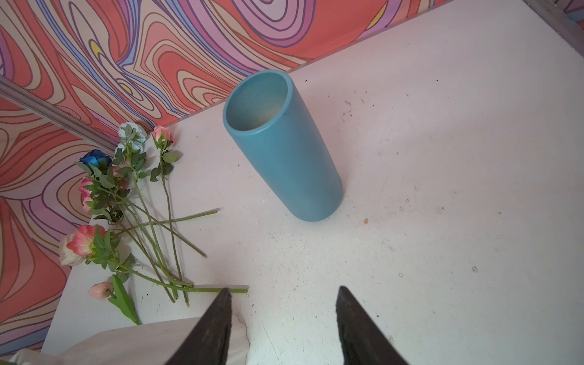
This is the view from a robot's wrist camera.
Input: Distance of point column 374, row 147 from camera < 20 cm?
Output: no
Input: I'd like the distance from the camera to point column 248, row 27. Use centimetres.
Output: 47.7 cm
Input: Please report the distance between the lens and point column 237, row 42. Use centimetres.
Output: 50.3 cm
Input: How much depth separates point column 394, row 83 from point column 95, row 66? Use centimetres.
Output: 15.8 cm
Input: I want to know how far point column 95, row 66 is from point column 374, row 147. Use centimetres.
Output: 72.4 cm
Input: What's the extra depth of point column 136, row 185 beyond point column 153, row 312? Use centimetres.
Output: 18.5 cm
